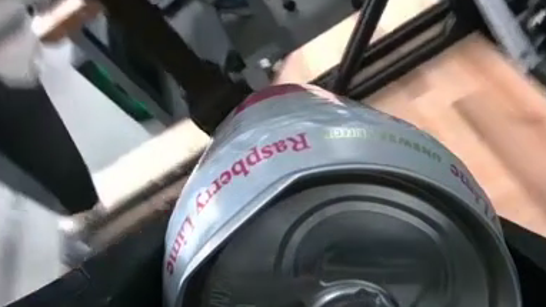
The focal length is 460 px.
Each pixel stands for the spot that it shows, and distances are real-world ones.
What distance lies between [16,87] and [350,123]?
133 millimetres

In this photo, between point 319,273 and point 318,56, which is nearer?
point 319,273

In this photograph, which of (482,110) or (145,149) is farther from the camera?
(145,149)

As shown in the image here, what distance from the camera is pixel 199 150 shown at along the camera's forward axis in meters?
0.784

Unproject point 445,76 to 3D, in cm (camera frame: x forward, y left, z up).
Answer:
(62.8, -23.6, 10.6)

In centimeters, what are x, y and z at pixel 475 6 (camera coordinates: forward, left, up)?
(61.2, -27.1, 19.8)

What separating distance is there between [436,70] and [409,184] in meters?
0.615

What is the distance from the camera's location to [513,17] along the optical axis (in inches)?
22.50

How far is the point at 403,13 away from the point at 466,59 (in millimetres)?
127

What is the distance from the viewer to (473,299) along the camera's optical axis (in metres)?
0.076

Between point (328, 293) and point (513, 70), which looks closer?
point (328, 293)

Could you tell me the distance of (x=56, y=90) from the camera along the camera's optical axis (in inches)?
124.26

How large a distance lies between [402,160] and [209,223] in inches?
1.27

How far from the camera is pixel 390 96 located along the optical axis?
65.4cm

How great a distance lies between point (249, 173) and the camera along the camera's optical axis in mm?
77

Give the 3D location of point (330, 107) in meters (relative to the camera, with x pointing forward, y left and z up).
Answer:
(0.088, -0.011, 0.009)

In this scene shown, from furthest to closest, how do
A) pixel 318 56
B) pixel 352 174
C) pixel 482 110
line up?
pixel 318 56, pixel 482 110, pixel 352 174

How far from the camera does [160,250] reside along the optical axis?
0.281 ft

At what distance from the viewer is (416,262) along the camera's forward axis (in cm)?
7.4

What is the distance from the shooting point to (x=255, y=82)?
2.277 ft

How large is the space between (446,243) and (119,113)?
2.684 meters

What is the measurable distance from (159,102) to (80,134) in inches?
38.09

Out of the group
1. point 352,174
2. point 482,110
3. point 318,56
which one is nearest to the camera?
point 352,174
